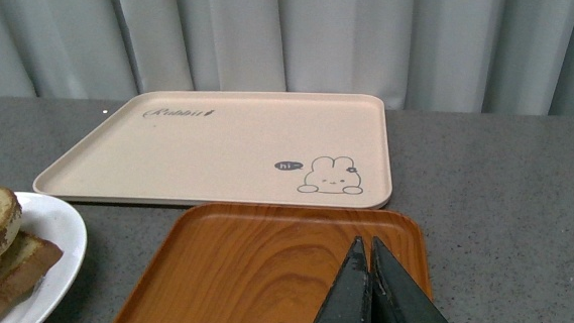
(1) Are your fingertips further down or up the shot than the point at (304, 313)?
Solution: up
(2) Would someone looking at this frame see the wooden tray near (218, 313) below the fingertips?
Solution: yes
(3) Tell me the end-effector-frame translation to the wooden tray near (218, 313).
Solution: left: 8.7 cm, down: 18.2 cm, forward: 12.4 cm
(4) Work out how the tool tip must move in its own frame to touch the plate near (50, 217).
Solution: left: 25.0 cm, down: 15.4 cm, forward: 20.1 cm
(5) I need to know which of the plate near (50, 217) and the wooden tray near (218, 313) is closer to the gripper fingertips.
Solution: the wooden tray
